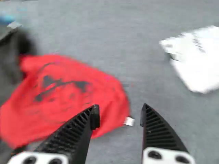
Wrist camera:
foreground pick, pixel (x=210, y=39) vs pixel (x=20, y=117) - pixel (x=20, y=117)
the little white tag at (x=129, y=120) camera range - 33 centimeters
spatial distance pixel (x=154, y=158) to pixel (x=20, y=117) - 31 centimeters
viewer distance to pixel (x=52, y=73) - 35 centimeters
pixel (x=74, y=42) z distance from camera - 40 centimeters
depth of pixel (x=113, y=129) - 32 centimeters
